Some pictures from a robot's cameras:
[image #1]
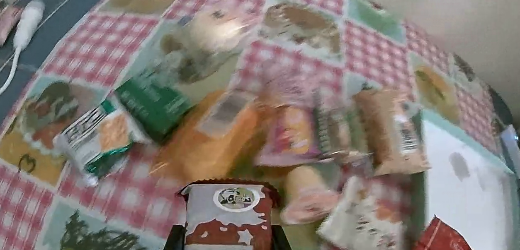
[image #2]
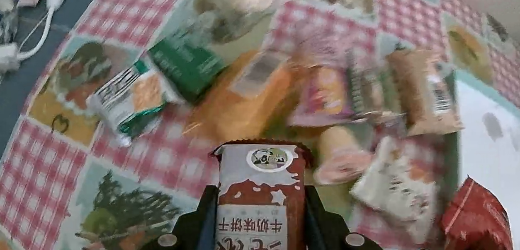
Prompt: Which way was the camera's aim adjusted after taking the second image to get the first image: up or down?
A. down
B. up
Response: B

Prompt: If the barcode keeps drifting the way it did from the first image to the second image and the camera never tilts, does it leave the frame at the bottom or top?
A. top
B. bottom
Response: A

